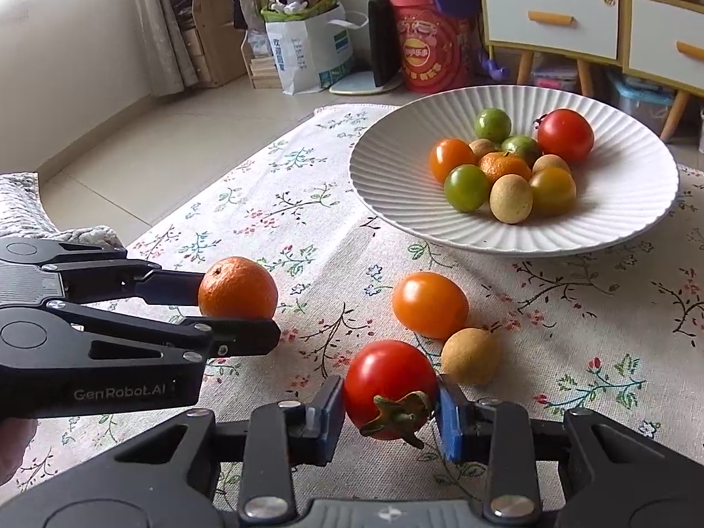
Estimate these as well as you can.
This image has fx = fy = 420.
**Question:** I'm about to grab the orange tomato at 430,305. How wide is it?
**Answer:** 3.7 cm

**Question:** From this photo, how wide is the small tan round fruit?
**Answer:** 2.5 cm

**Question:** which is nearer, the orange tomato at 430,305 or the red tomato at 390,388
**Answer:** the red tomato

